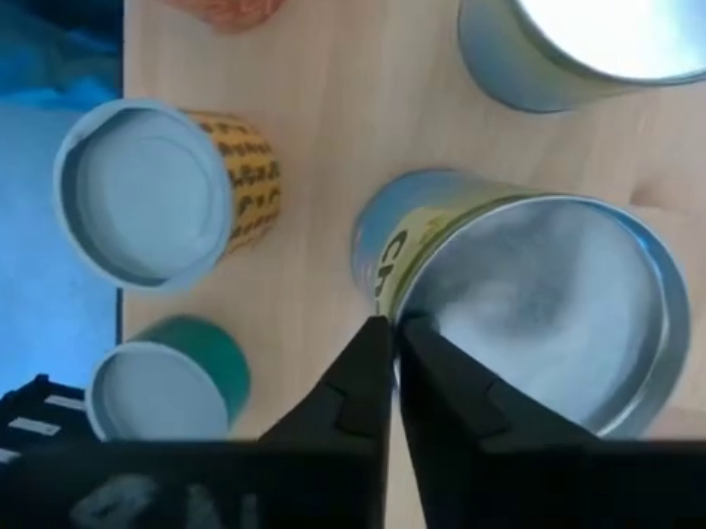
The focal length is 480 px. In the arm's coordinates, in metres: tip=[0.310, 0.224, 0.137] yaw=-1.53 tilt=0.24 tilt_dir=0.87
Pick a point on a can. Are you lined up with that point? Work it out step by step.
Can: pixel (167, 184)
Where the gripper would land: (422, 239)
Error right in the picture ≈ -0.082 m
Error up in the picture ≈ 0.032 m
Picture right, in the arm's axes = (cos(yaw), sin(yaw)) = (cos(-1.53), sin(-1.53)) = (0.041, -0.999)
Picture up, in the arm's axes = (-sin(yaw), cos(yaw)) = (0.999, 0.041)
Move = error right × picture right + error up × picture up = -0.082 × (0.041, -0.999) + 0.032 × (0.999, 0.041) = (0.029, 0.083) m
Goal = tip + move = (0.310, 0.224) + (0.029, 0.083) = (0.339, 0.307) m
Length of the move = √(0.029² + 0.083²) = 0.088 m
Lined up (within 0.02 m)? 0.088 ≥ 0.02, so no
